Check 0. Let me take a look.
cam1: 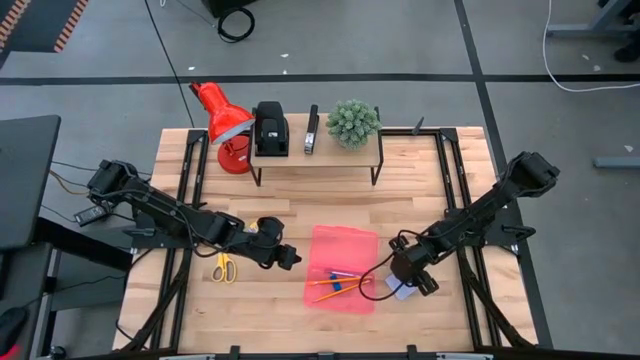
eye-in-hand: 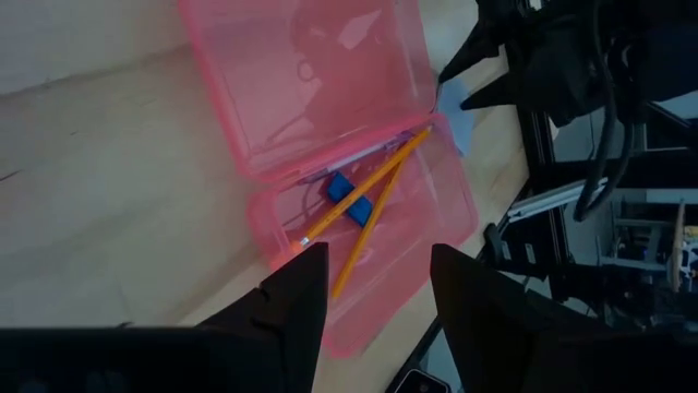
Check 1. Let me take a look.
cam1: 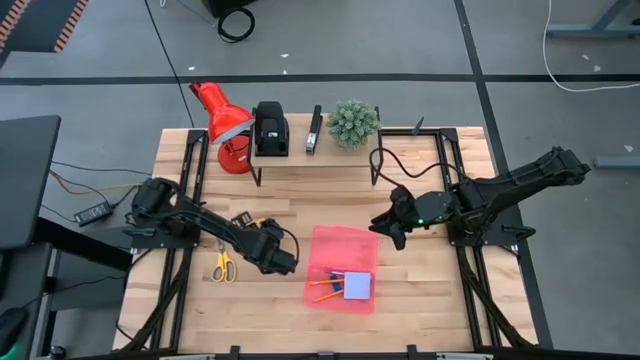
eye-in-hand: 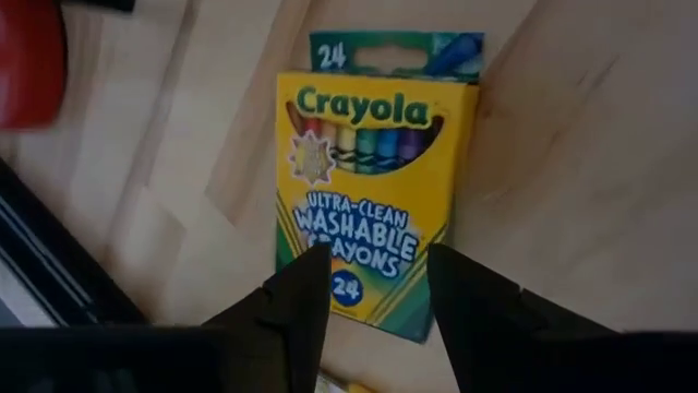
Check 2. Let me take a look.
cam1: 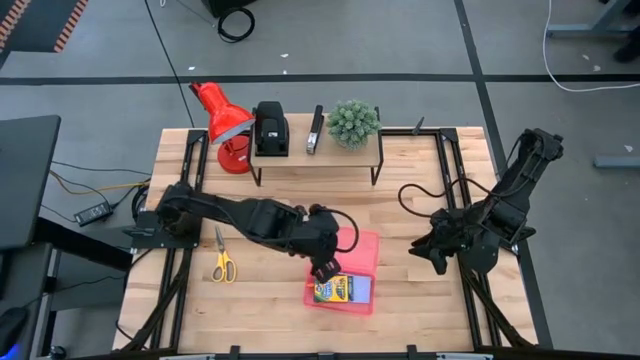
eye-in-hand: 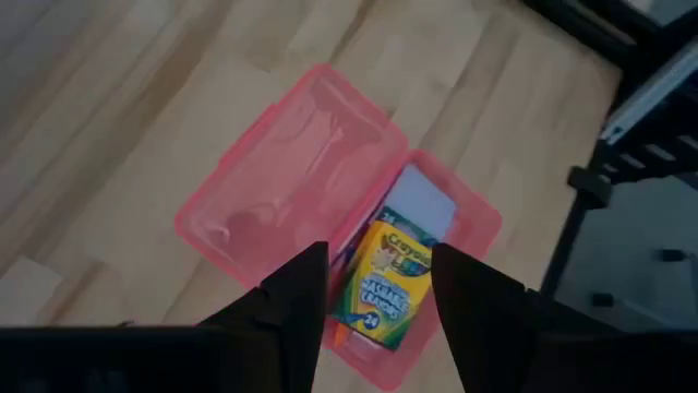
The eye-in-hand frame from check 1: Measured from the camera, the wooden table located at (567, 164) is one hundred twenty-four millimetres away.
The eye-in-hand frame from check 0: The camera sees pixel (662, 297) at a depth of five hundred fifty-five millimetres.
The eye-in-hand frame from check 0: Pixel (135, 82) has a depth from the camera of one hundred eighty-six millimetres.
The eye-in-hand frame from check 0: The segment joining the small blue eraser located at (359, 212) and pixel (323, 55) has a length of one hundred twenty-eight millimetres.
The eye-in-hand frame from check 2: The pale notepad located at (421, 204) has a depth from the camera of three hundred seventy-three millimetres.
